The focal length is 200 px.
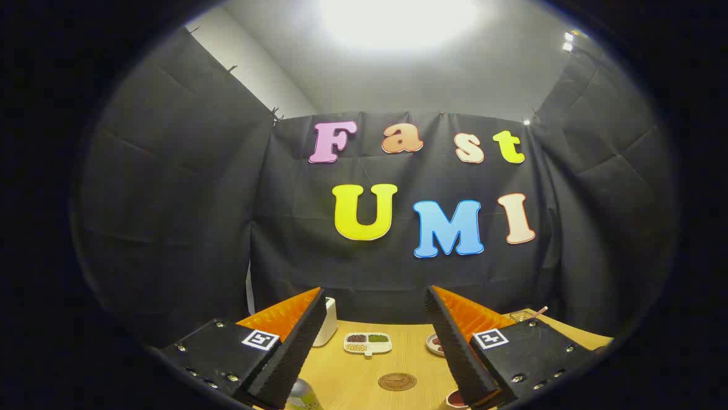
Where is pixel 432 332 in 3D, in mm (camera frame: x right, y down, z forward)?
(246, 544, 586)

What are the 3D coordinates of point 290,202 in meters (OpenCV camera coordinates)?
(-0.377, -0.014, 0.991)

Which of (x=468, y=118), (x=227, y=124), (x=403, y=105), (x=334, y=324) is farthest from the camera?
(x=403, y=105)

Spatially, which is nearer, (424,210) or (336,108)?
(424,210)

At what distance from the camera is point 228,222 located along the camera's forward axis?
2.672 feet

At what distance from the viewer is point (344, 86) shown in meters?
1.985

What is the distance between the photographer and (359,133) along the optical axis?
1.118 m

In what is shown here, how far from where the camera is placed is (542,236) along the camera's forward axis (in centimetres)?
74.7

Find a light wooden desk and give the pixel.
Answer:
(359,382)

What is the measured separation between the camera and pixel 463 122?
1079 millimetres

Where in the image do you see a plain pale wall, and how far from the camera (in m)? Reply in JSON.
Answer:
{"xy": [409, 84], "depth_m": 1.854}

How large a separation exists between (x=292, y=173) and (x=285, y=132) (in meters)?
0.385

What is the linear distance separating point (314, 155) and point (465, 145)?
858mm

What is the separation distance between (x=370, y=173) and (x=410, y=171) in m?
0.205

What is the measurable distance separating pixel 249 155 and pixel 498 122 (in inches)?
61.98

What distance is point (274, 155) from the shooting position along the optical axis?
1104 mm

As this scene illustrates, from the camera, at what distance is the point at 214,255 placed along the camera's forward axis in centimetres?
69.9

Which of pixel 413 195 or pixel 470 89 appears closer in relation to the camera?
pixel 413 195

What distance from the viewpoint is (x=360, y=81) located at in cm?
189.6
